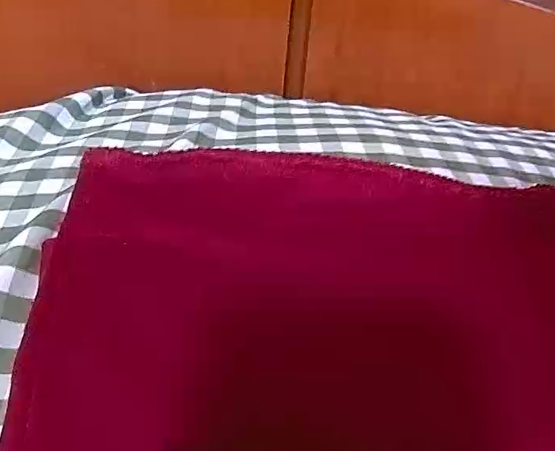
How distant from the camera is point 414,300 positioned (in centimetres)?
20.5

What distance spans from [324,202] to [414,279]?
6.1cm

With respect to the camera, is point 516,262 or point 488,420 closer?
point 488,420

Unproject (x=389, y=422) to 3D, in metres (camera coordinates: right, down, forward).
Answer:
(0.040, 0.068, 0.160)

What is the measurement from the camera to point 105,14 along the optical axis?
429 mm

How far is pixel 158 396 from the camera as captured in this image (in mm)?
161

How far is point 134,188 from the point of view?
0.244 m

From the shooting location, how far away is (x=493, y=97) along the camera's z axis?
500mm

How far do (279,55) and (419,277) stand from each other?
12.83 inches

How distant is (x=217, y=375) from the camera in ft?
0.557

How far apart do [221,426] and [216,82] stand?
15.68 inches

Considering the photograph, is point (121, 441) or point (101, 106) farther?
point (101, 106)

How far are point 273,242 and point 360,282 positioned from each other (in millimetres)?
44

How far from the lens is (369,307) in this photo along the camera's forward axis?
20.0cm

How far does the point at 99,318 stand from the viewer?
184mm

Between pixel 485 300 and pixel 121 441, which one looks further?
pixel 485 300

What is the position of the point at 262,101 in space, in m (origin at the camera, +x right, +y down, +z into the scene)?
(-0.013, -0.114, 0.436)

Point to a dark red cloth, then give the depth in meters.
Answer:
(361,327), 0.191 meters
